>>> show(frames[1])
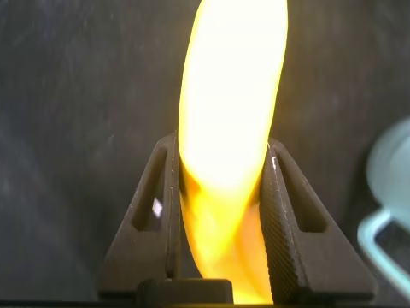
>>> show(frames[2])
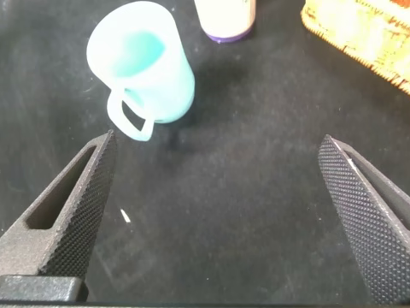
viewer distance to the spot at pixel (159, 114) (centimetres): 27.2
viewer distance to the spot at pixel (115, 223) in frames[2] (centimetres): 27.5
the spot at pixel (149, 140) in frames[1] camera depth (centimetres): 15.7
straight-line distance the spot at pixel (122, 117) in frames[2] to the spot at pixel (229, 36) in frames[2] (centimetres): 16.2
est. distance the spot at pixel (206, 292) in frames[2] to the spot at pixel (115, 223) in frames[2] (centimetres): 11.1
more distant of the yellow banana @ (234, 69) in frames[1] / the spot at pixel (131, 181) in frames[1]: spot at pixel (131, 181) in frames[1]
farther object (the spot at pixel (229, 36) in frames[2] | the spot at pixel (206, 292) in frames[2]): spot at pixel (229, 36) in frames[2]
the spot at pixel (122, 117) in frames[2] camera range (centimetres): 22.5
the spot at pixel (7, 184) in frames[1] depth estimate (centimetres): 15.2
